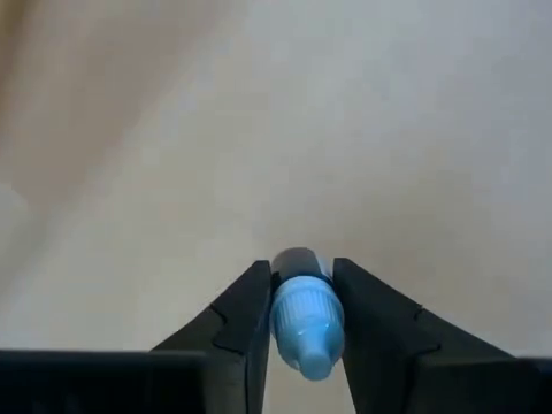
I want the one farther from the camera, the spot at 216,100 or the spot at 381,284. the spot at 216,100
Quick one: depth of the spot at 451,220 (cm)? 15.8 cm
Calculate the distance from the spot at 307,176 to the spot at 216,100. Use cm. 5.6 cm
